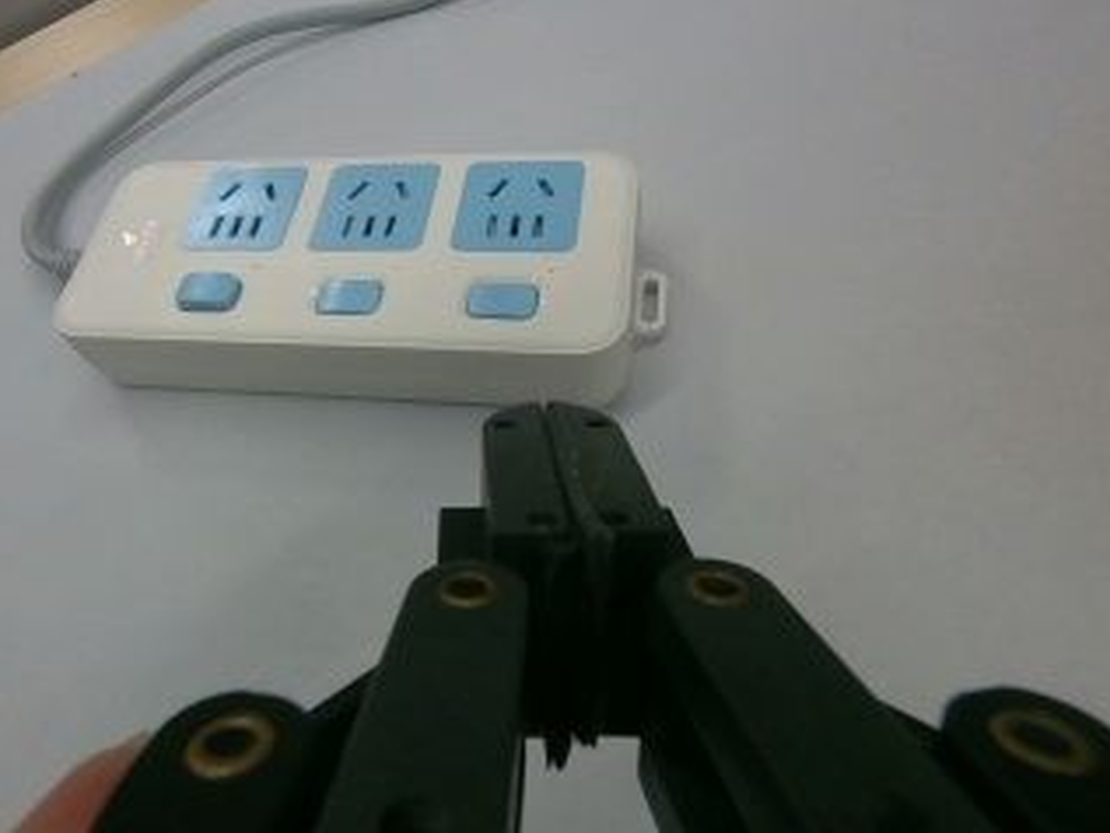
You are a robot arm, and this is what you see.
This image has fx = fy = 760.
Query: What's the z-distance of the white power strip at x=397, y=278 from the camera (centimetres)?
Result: 20.5
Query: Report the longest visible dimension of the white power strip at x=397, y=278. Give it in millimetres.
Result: 176
